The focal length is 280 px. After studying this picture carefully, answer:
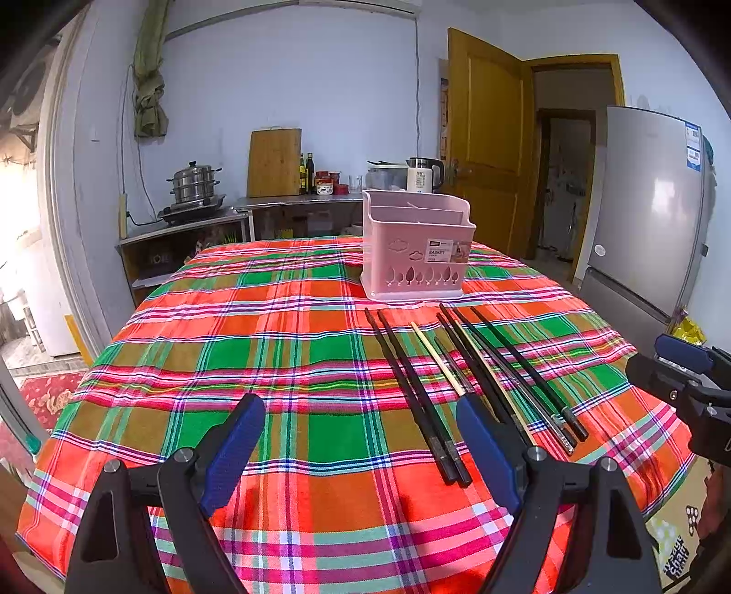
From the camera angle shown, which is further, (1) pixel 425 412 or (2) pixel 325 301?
(2) pixel 325 301

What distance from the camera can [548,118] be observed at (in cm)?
221.9

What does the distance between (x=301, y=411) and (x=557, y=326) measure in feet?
1.138

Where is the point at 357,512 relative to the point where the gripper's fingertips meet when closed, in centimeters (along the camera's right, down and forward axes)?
(-0.3, 8.3, 1.2)

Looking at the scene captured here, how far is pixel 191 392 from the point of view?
21.6 centimetres

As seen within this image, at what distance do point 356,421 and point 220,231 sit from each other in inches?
53.48

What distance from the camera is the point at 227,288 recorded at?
1.318ft

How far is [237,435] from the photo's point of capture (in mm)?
82

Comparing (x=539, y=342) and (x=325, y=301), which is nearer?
(x=539, y=342)

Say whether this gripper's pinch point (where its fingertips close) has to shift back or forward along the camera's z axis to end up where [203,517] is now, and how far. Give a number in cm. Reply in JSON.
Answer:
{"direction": "back", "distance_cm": 8.4}

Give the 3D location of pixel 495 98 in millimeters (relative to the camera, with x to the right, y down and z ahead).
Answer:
(886, -1474, 1283)

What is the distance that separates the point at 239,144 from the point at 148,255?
86.3 cm

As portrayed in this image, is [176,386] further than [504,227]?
No

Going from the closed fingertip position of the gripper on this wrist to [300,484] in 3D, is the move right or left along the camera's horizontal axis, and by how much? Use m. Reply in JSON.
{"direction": "left", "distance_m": 0.040}

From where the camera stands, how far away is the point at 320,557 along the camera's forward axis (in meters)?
0.114

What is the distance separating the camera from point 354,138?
156.0cm

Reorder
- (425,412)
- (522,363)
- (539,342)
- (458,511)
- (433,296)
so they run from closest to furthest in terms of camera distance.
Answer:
(458,511), (425,412), (522,363), (539,342), (433,296)

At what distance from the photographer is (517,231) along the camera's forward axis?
1891mm

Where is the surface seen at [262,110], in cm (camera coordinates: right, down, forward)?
(-61.7, -129.7, 130.4)

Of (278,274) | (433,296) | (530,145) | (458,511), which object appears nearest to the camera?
(458,511)

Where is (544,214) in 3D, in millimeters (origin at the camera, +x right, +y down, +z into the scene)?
(2396, -1385, 2937)

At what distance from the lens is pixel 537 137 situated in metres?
2.266

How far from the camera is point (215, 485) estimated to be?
0.062m

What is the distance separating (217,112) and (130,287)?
1167 millimetres

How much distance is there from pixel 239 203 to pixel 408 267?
133.4 cm

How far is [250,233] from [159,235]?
48.1 centimetres

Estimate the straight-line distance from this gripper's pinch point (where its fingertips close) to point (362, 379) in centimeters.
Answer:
12.1
